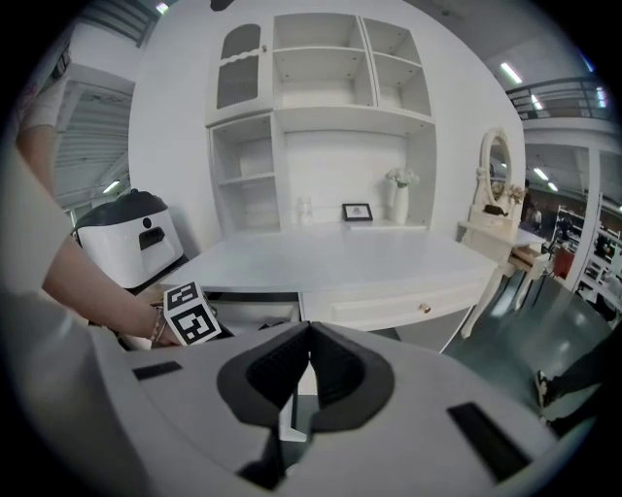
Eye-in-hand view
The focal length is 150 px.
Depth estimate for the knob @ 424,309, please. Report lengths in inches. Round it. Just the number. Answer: 12
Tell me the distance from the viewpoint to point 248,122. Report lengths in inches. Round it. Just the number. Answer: 18
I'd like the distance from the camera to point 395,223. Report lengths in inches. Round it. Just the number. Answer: 27
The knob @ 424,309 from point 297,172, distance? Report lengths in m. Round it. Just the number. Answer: 0.79
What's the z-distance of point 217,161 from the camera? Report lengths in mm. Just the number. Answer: 499
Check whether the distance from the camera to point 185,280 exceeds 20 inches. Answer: No.
